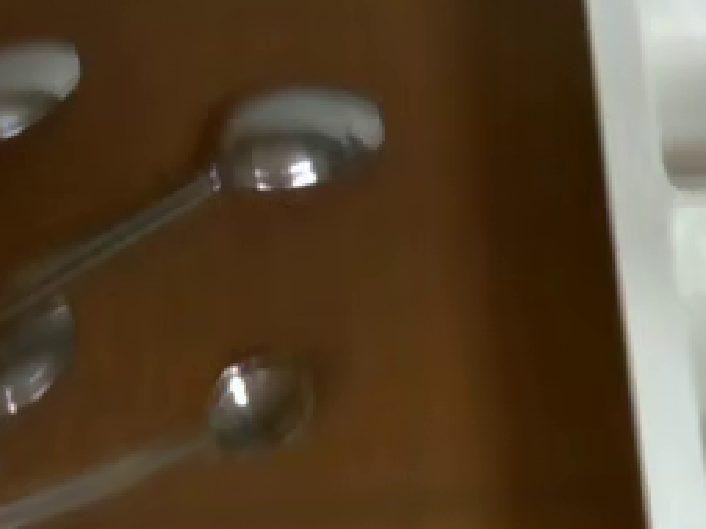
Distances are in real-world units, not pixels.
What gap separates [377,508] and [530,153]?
142mm

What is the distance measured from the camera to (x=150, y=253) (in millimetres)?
335

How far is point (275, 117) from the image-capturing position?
34.0cm

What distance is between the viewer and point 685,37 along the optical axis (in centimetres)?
33.9

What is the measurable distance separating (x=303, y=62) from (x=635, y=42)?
0.133 m

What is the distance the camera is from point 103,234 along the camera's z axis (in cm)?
33.8

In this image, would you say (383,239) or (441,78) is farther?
(441,78)

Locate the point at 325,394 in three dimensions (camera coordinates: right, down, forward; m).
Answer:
(-0.009, 0.045, 0.310)

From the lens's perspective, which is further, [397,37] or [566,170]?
[397,37]

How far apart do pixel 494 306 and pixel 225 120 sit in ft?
0.419

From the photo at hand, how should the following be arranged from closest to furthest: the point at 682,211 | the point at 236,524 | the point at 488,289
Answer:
the point at 682,211, the point at 236,524, the point at 488,289

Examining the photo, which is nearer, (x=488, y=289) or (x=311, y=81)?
(x=488, y=289)

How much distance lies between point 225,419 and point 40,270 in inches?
3.60

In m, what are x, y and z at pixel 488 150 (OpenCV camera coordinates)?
(0.052, -0.043, 0.341)

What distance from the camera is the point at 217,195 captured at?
34.2 cm

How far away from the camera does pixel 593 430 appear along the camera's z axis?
0.980ft

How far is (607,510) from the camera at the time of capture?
28.9cm

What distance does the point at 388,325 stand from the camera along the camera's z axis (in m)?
0.318

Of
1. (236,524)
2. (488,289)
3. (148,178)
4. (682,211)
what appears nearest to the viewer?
(682,211)

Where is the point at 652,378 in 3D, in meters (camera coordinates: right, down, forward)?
(0.085, 0.032, 0.252)

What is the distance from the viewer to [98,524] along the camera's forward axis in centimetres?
30.0

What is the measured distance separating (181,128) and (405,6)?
0.104 m

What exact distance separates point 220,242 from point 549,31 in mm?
156
